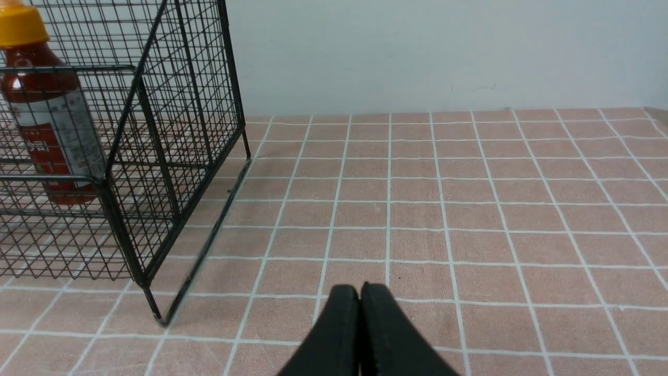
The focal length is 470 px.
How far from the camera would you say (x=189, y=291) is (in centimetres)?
36.0

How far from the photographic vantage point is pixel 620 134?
52.6 centimetres

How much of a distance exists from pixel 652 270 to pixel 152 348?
14.14 inches

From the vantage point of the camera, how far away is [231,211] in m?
0.446

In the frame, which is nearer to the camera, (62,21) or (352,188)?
(352,188)

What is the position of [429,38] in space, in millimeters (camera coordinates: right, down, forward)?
(99, -183, 551)

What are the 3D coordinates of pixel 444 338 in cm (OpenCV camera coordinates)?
(6.5, 9.3, 30.9)

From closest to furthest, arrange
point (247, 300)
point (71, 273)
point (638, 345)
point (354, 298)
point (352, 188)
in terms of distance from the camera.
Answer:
point (354, 298) < point (638, 345) < point (247, 300) < point (71, 273) < point (352, 188)

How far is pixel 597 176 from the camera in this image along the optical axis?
0.459 m

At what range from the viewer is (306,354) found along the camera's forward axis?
8.3 cm

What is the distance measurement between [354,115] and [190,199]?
284mm

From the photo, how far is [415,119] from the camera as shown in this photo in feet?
1.937

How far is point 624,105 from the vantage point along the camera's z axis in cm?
58.4

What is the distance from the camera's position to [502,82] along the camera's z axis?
1.895 ft

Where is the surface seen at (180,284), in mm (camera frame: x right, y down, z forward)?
(-126, 68, 367)

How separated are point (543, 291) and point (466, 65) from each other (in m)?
0.320

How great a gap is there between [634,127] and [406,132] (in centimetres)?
25.5

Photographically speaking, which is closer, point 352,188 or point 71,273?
point 71,273

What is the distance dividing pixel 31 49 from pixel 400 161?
0.335m

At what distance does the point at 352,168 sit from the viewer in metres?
0.498

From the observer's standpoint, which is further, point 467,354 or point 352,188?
point 352,188

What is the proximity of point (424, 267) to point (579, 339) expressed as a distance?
0.374ft

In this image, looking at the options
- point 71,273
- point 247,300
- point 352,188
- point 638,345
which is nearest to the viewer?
point 638,345
